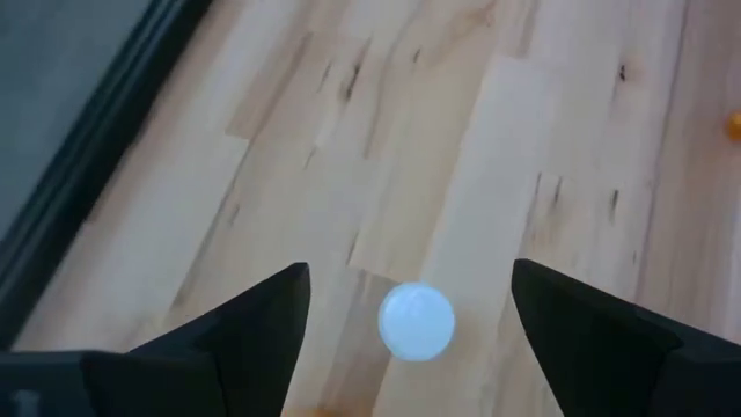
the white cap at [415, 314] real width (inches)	1.0
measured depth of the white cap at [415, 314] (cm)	12.8
